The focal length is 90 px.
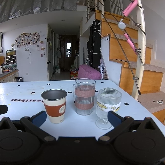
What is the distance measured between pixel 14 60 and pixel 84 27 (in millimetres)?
2311

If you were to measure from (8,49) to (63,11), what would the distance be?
2198mm

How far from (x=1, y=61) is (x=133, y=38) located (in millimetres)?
3436

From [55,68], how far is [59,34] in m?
1.705

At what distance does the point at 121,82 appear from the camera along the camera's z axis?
0.637 m

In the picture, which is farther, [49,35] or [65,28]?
[65,28]

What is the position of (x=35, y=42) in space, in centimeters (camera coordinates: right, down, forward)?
(-139.4, -123.4, 245.2)

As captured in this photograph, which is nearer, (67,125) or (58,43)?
(67,125)

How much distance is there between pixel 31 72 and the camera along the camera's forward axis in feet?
8.845

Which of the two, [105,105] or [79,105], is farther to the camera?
[79,105]

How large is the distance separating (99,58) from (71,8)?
142.7 centimetres

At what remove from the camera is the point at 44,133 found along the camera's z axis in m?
0.057

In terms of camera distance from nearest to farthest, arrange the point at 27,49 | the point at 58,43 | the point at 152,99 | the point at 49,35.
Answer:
the point at 152,99, the point at 27,49, the point at 49,35, the point at 58,43

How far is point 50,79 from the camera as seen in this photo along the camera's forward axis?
325.5 centimetres

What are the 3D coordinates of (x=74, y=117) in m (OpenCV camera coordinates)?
(-0.028, 0.126, 0.327)

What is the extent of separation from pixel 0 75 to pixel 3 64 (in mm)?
902

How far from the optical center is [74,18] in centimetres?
207.9

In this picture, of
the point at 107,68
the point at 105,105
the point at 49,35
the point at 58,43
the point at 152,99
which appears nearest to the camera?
the point at 105,105

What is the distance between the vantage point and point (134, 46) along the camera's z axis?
472 millimetres

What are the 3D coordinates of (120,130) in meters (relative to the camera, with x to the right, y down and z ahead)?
(0.030, 0.037, 0.063)

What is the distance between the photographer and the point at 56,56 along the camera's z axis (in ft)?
13.644

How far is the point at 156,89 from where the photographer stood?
729 mm

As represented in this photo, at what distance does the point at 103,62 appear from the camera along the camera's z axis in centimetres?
94.3
